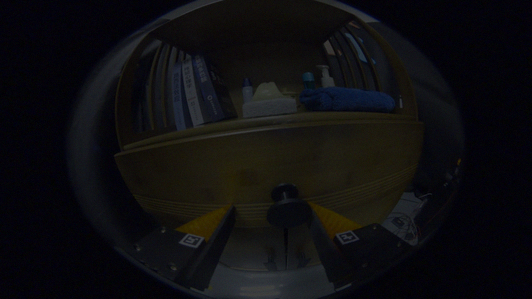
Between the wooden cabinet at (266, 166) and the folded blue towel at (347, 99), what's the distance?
I'd say 176 millimetres.
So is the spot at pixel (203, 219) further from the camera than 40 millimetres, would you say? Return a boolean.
true
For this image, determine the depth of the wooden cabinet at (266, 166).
121 millimetres or so.
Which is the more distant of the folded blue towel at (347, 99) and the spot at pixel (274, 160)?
I'd go with the folded blue towel at (347, 99).
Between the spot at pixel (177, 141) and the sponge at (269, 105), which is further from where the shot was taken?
The sponge at (269, 105), I'd say.
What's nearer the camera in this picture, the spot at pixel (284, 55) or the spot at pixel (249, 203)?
The spot at pixel (249, 203) is in front.
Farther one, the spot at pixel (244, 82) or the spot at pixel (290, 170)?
The spot at pixel (244, 82), it's more distant.
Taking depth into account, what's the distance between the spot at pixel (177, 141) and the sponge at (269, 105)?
Close to 111 millimetres.
